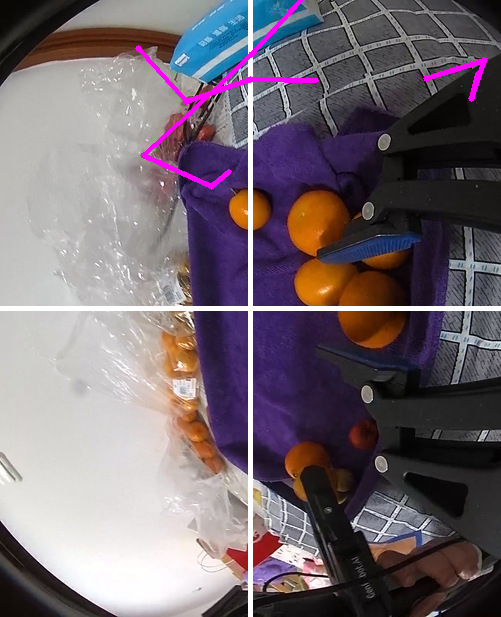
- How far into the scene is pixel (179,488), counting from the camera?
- Around 27.7 centimetres.
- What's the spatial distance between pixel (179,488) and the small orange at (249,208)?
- The distance is about 40.2 centimetres.
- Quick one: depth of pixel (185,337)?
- Maybe 32.1 centimetres.
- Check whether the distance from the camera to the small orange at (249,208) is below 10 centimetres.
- No
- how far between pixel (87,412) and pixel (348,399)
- Estimated: 44.1 centimetres.
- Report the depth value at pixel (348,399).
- 16.5 centimetres or so.
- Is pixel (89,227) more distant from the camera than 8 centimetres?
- Yes
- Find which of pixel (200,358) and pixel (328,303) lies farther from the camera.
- I'd go with pixel (200,358).
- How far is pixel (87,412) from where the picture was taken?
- 31.7 centimetres, roughly.
